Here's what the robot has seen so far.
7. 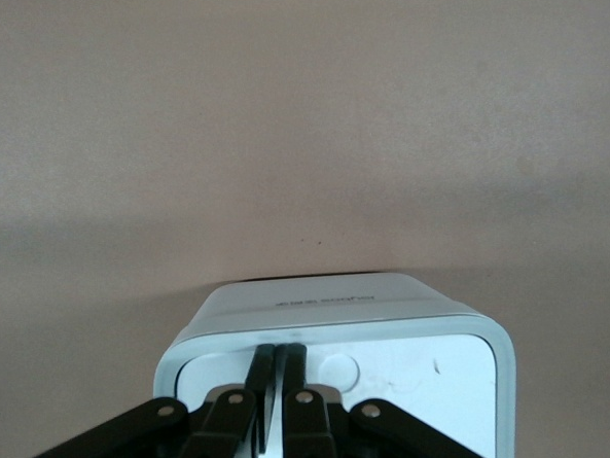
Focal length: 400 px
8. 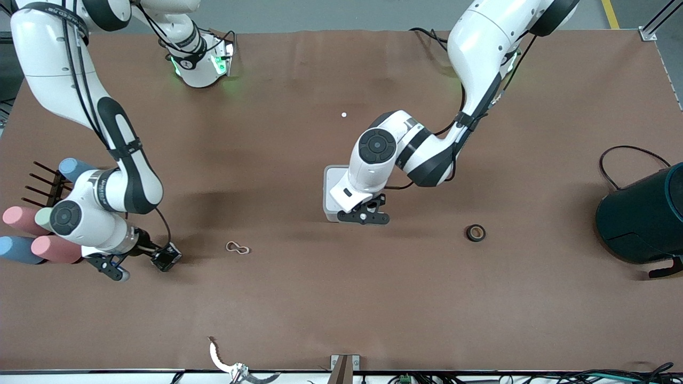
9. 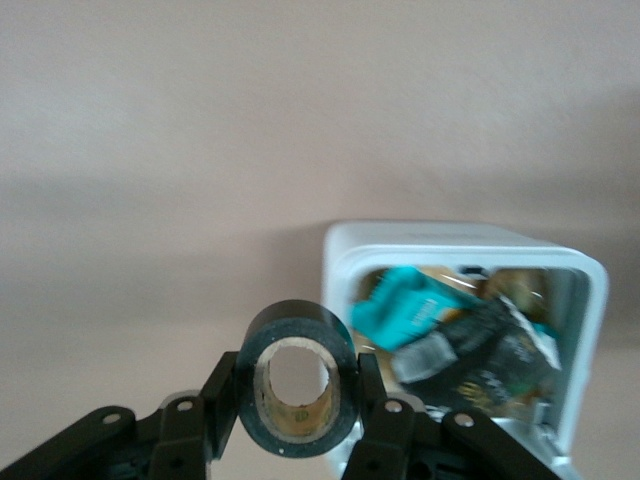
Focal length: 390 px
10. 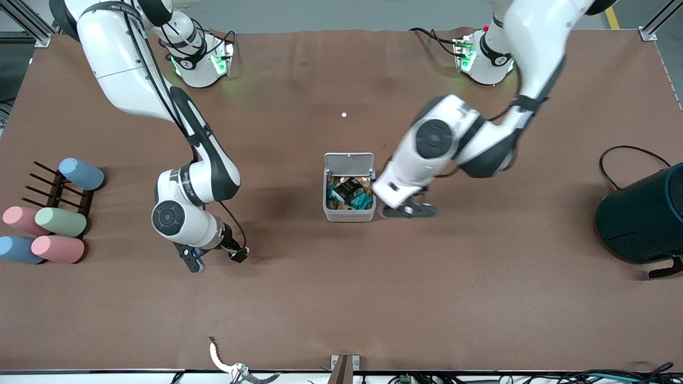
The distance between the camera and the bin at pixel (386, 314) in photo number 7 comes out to 0.167 meters.
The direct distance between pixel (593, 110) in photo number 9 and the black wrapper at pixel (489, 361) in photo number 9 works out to 0.229 meters.
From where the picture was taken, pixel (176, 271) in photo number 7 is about 0.262 meters away.
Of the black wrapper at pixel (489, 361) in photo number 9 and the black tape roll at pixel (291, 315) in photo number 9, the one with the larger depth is the black wrapper.
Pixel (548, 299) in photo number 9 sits 0.234 meters from the camera.
